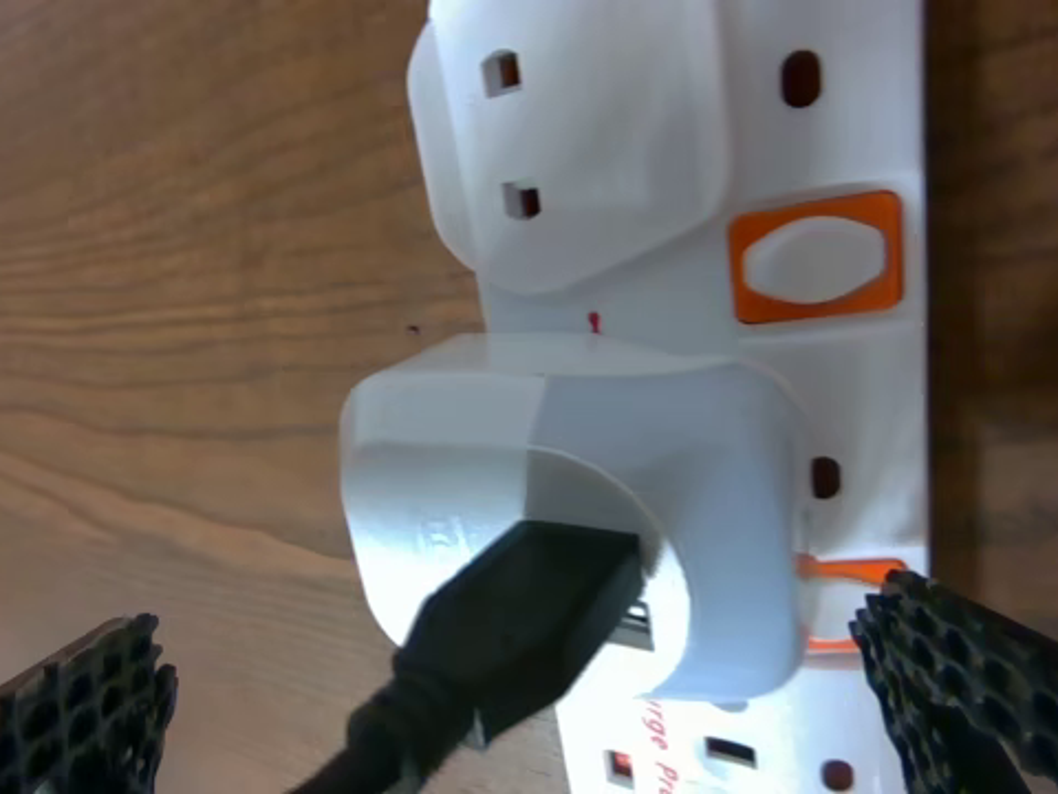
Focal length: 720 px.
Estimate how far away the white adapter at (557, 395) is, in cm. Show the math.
Real span ≈ 8.2 cm
Edge pixels: (351, 395), (924, 395)
Span in pixels = 924 - 351 = 573 px
Depth = focal length × real span / span in pixels = 720 × 8.2 / 573 = 10.3 cm
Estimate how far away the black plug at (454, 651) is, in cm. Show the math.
Real span ≈ 1.5 cm
Edge pixels: (420, 611), (517, 723)
Span in pixels = √((517 - 420)² + (723 - 611)²) = 148 px
Depth = focal length × real span / span in pixels = 720 × 1.5 / 148 = 7.3 cm
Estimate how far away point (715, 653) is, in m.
0.086
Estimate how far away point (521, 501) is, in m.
0.089
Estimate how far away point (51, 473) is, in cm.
28.1
